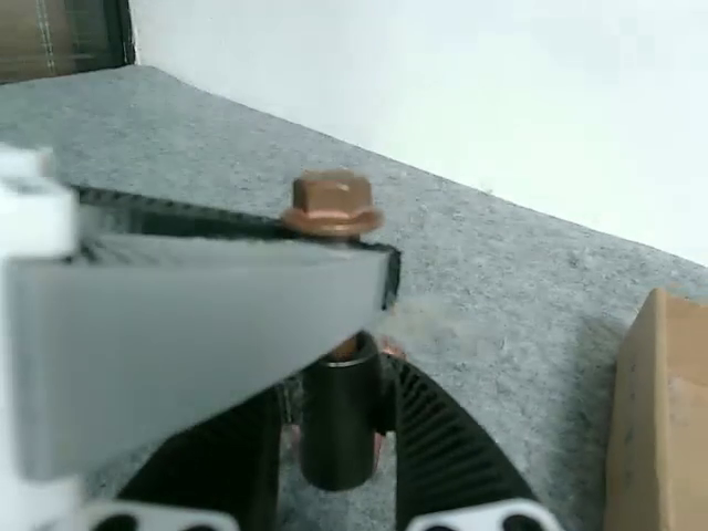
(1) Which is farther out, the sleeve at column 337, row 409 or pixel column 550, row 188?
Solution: Pixel column 550, row 188.
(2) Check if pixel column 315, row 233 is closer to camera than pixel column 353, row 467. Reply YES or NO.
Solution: YES.
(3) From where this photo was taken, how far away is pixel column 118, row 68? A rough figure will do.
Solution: 75 centimetres.
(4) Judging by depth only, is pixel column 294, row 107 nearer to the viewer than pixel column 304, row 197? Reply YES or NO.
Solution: NO.
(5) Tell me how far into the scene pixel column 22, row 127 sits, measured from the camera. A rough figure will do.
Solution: 51 centimetres.
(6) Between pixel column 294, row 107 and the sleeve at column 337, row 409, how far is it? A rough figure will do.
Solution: 54 centimetres.
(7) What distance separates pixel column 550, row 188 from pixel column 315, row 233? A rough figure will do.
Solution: 43 centimetres.
